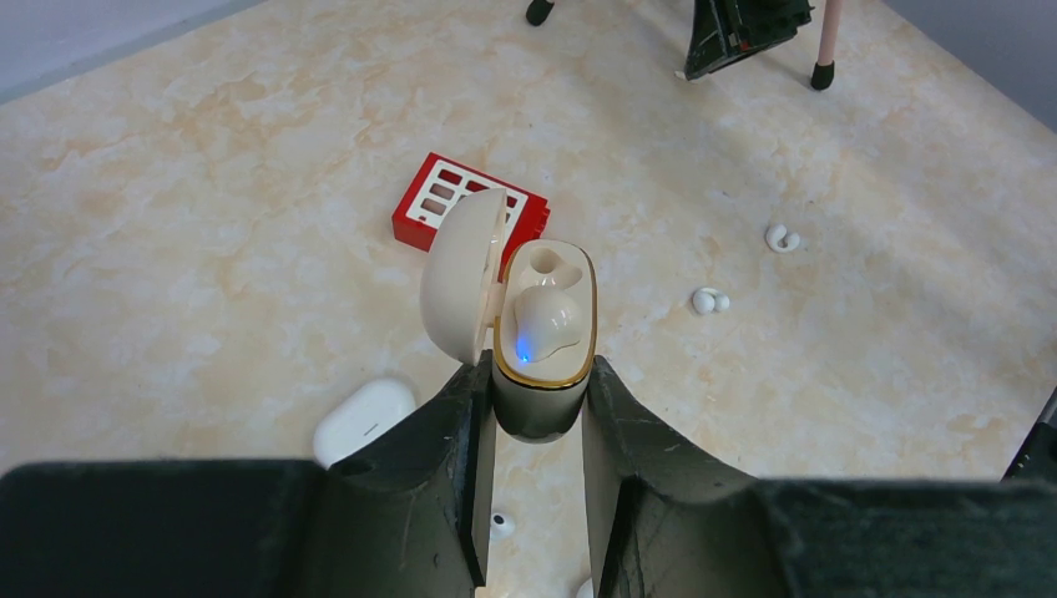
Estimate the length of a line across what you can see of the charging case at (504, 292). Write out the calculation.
Actual size ≈ 5.0 cm
Edges: (445, 219), (584, 389)
Size in the image = sqrt((584 - 445)^2 + (389 - 219)^2) = 220 px
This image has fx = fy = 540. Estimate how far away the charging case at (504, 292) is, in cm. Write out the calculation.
Depth = focal length * actual size / size in the image = 540 * 5.0 / 220 = 12.3 cm
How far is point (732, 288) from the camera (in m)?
0.435
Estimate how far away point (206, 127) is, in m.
0.419
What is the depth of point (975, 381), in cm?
43.5
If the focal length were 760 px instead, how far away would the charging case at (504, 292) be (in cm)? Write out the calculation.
Depth = focal length * actual size / size in the image = 760 * 5.0 / 220 = 17.3 cm
